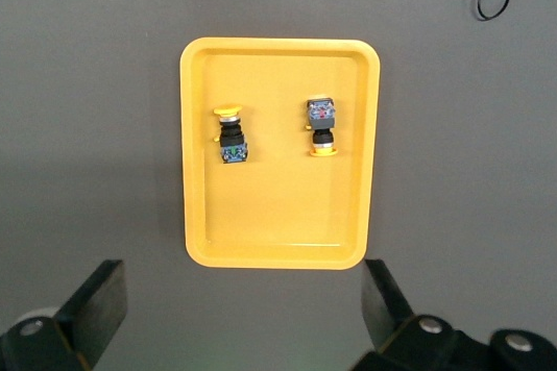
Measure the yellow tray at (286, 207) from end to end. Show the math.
Real span ≈ 33.2 cm
Edges: (276, 267), (280, 38)
Span in the image = √((280 - 276)² + (267 - 38)²) = 229 px
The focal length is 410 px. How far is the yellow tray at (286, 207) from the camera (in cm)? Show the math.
Distance from the camera = focal length × real span / span in the image = 410 × 33.2 / 229 = 59.4 cm
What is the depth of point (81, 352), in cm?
11.6
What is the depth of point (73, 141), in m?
0.594
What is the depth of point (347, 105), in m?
0.570
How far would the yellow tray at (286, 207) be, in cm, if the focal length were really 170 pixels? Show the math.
Distance from the camera = focal length × real span / span in the image = 170 × 33.2 / 229 = 24.6 cm
